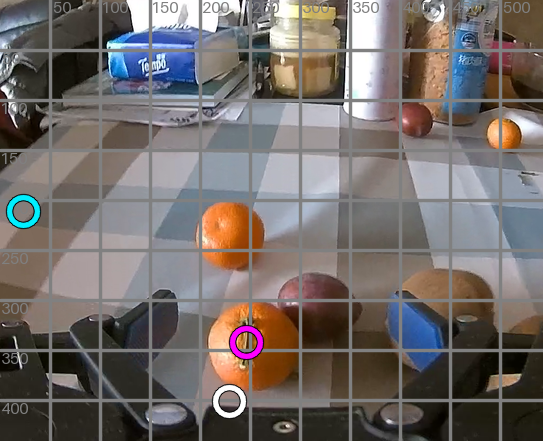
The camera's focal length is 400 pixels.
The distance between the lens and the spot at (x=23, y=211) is 306 millimeters.
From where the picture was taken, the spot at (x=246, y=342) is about 164 millimeters away.
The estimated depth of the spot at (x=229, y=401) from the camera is 177 millimeters.
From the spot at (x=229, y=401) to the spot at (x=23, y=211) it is 254 millimeters.
